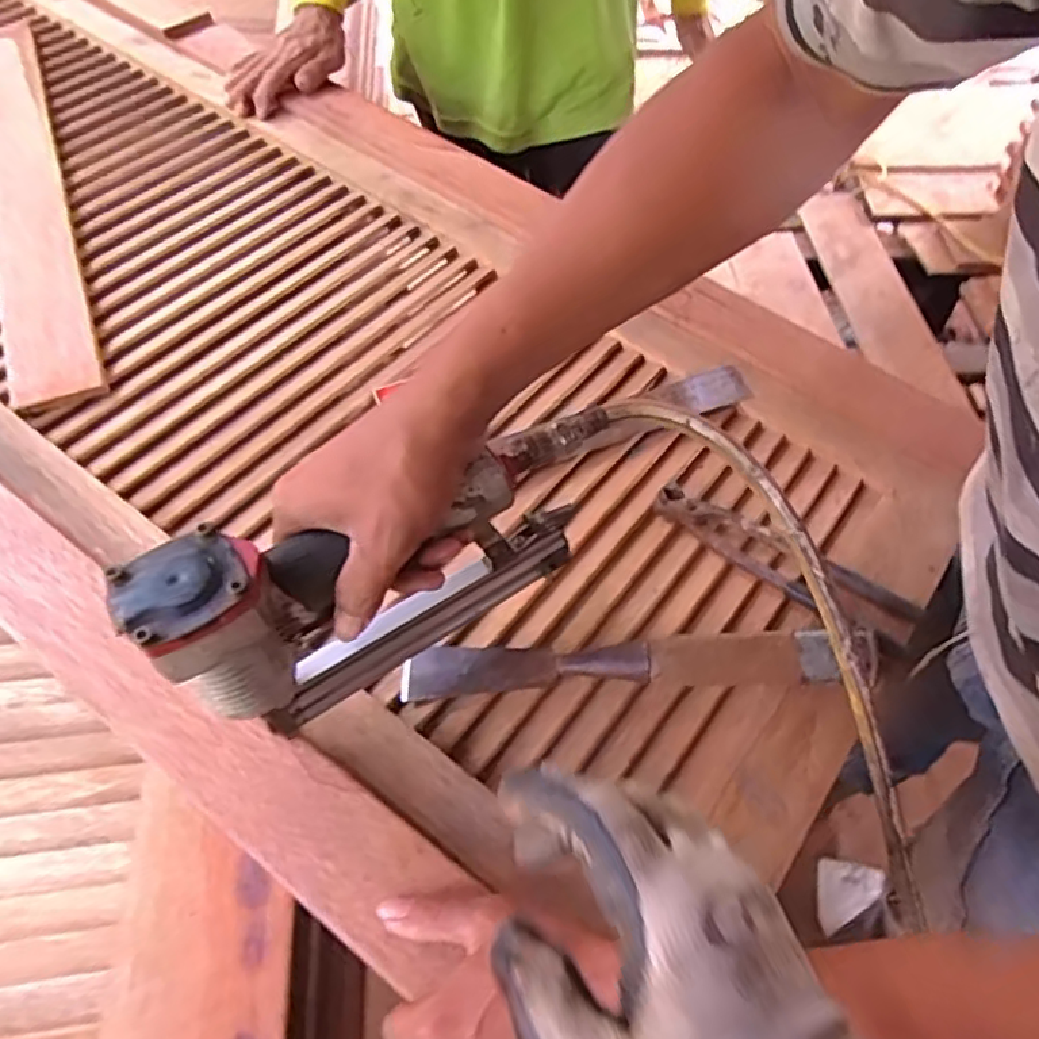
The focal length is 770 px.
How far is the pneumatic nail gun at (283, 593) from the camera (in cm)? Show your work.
Opposite edges: (193, 688), (568, 506)
True size ≈ 23.8 cm
Size in the image = √((568 - 193)² + (688 - 506)²) = 417 px
Depth = focal length × true size / size in the image = 770 × 23.8 / 417 = 43.9 cm
